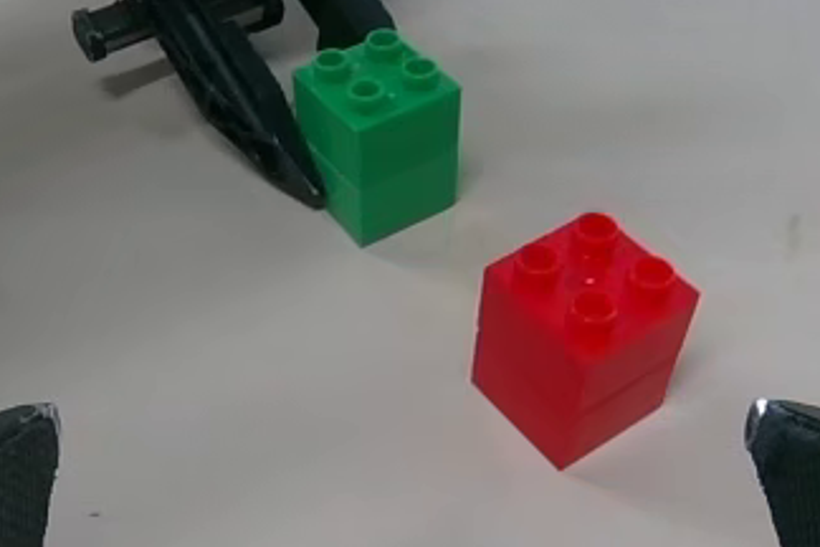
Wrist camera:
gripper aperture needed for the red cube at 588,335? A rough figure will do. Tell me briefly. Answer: Edge to edge, the red cube at 588,335 spans 5 cm.
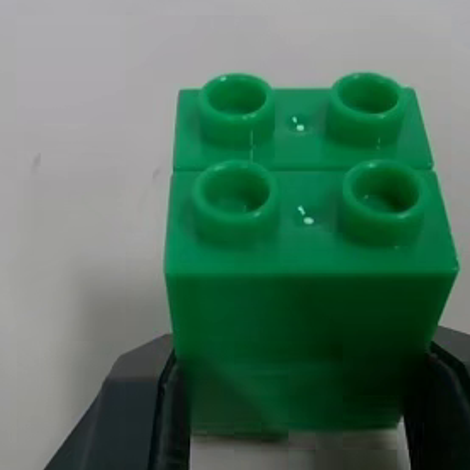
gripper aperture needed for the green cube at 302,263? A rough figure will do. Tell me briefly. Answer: Edge to edge, the green cube at 302,263 spans 3 cm.
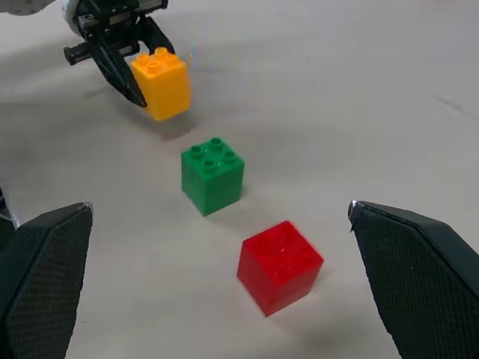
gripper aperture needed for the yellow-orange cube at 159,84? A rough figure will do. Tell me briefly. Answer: Edge to edge, the yellow-orange cube at 159,84 spans 4 cm.
